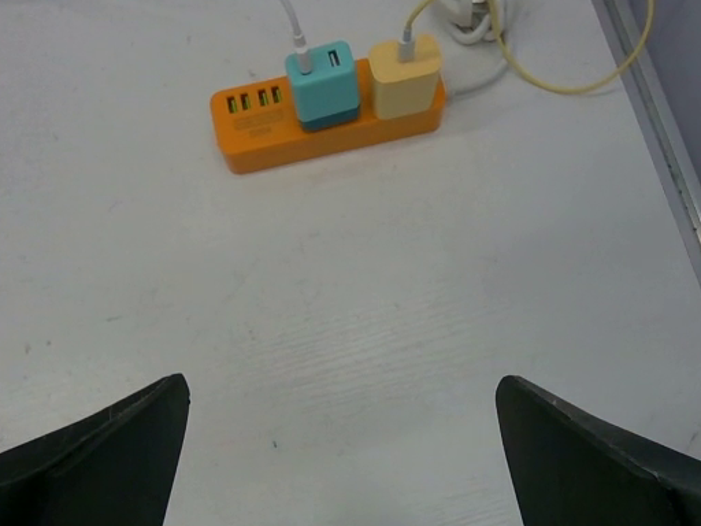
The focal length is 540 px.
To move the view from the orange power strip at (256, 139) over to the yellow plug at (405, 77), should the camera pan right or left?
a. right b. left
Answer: a
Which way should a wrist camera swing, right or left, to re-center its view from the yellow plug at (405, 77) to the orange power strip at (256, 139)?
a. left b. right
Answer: a
